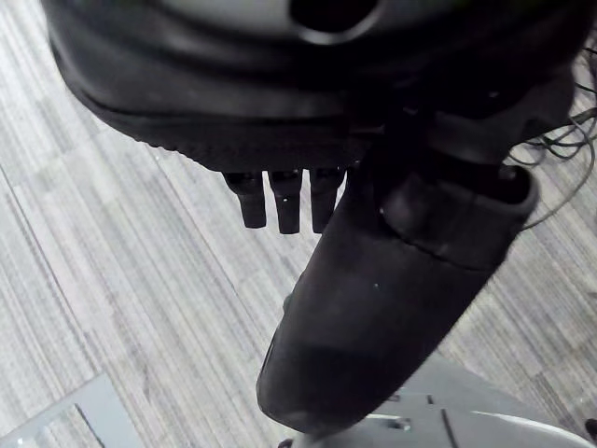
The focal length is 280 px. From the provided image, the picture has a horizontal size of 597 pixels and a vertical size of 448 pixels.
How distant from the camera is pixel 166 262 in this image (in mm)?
620

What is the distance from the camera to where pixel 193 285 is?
0.612 meters

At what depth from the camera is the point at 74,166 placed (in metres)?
0.655

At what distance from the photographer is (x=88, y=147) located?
2.165 feet

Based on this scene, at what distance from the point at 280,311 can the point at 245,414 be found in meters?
0.214

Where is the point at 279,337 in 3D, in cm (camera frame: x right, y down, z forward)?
(-1.1, 3.5, 9.4)

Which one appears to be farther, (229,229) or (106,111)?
(229,229)

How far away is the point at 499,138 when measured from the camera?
5.2cm

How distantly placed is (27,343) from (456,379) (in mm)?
837

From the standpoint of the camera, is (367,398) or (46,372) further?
(46,372)

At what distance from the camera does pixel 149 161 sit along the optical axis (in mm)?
651

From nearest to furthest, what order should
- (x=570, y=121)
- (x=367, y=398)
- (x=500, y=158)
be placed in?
(x=500, y=158)
(x=367, y=398)
(x=570, y=121)

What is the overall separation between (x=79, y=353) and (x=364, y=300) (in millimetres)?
766

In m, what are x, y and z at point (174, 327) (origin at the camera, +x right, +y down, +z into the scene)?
(-0.293, 0.198, 0.601)

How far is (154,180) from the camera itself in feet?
2.117

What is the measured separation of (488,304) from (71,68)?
662 mm

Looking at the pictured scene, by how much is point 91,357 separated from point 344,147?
0.767 m

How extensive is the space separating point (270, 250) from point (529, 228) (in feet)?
1.750

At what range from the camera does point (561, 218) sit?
57.2cm

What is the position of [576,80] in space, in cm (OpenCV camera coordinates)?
(57.0, -33.1, 60.3)

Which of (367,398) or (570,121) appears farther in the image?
(570,121)

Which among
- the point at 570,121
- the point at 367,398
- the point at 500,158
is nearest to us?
the point at 500,158

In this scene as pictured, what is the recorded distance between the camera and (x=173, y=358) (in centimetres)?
59.3
